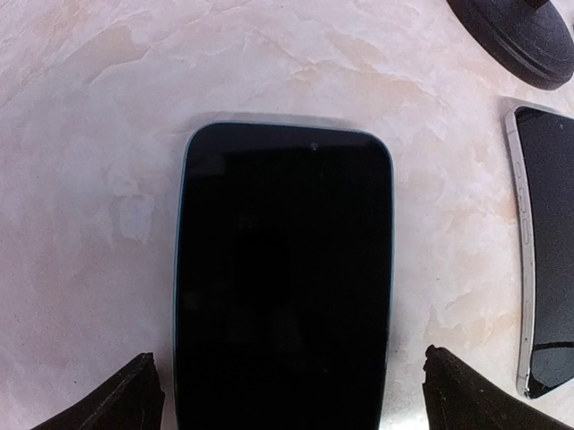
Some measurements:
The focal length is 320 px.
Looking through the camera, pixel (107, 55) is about 112 millimeters away.
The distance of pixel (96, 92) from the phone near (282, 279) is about 106 millimeters.
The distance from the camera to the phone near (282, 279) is 98 millimeters.
